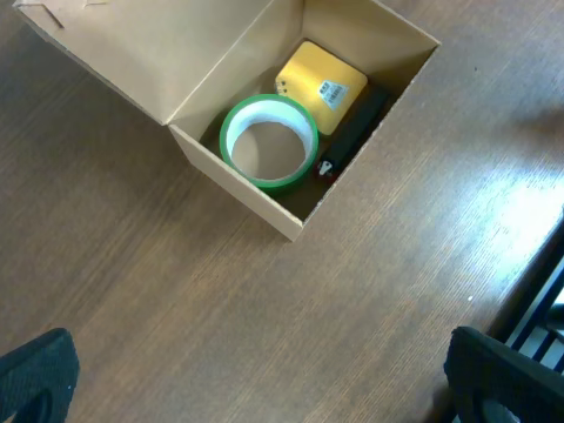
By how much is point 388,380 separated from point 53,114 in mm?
436

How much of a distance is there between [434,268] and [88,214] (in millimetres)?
352

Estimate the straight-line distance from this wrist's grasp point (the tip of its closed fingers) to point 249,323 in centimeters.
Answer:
28.4

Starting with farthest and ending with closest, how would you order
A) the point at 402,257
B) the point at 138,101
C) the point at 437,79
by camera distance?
the point at 437,79 → the point at 402,257 → the point at 138,101

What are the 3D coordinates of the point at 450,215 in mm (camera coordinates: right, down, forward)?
(170, 4, 392)

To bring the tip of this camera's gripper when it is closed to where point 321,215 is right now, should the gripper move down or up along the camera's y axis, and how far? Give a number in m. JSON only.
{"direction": "up", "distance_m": 0.030}

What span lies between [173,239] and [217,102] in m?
0.140

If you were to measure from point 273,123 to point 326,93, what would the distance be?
0.206ft

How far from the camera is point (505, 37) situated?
0.429 m

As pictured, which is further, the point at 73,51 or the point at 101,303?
the point at 101,303

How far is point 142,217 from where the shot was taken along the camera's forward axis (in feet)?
1.252

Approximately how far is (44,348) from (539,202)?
0.450 metres

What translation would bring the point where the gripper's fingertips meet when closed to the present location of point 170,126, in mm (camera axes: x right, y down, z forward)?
(-81, -100, 195)

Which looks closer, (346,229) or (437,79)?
(346,229)

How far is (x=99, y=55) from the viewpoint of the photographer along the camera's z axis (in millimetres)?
306

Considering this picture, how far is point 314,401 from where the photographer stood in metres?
0.358

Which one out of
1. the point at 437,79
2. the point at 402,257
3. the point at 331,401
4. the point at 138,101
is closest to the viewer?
the point at 138,101

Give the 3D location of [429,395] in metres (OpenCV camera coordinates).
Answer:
(0.139, 0.173, 0.362)

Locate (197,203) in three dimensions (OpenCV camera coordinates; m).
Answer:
(-0.086, -0.008, 0.386)

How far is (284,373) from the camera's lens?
36.1cm

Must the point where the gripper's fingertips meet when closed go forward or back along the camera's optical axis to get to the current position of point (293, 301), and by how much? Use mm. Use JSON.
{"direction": "forward", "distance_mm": 278}

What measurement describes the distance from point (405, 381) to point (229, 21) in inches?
14.13

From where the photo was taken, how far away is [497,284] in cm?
38.2

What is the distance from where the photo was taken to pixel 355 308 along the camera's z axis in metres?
0.374

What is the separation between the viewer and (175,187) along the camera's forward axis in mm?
388

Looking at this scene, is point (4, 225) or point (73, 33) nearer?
point (73, 33)

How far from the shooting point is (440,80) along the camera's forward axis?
16.44 inches
